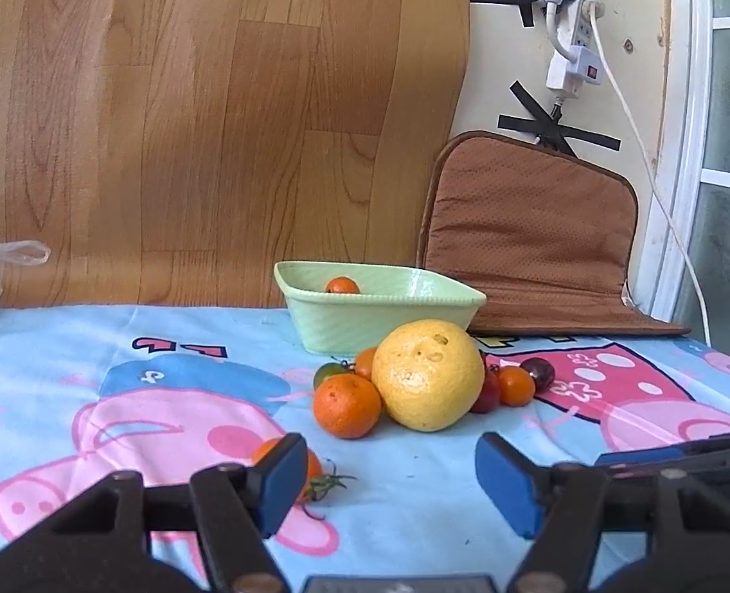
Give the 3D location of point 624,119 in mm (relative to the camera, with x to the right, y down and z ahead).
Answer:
(410, -295, 653)

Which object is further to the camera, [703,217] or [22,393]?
[703,217]

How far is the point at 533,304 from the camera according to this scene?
23.79 inches

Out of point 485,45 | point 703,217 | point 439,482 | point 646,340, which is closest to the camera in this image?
point 439,482

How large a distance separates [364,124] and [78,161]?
1.085 ft

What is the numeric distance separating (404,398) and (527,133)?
49.2cm

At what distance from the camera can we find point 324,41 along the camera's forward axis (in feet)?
1.569

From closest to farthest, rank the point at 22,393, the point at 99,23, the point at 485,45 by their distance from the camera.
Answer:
the point at 22,393
the point at 99,23
the point at 485,45

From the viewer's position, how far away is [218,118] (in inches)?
18.82

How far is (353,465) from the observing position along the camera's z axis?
23.6 centimetres

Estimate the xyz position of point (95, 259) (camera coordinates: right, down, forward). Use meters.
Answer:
(-0.310, -0.047, 0.488)

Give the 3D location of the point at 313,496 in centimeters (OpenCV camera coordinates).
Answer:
(-2.4, 9.0, 20.2)

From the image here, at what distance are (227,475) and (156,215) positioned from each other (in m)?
0.469

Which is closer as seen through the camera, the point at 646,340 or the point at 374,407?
the point at 374,407

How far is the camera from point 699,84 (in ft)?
1.954

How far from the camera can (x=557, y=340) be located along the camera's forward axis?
1.565 feet

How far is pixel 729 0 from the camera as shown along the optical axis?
509 millimetres

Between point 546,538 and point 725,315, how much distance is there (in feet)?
2.448

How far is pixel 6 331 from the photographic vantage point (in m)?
0.347

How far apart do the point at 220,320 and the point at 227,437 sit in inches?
8.57

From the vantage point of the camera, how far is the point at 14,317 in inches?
15.11

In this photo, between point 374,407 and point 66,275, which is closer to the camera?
point 374,407

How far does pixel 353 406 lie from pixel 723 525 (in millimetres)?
208
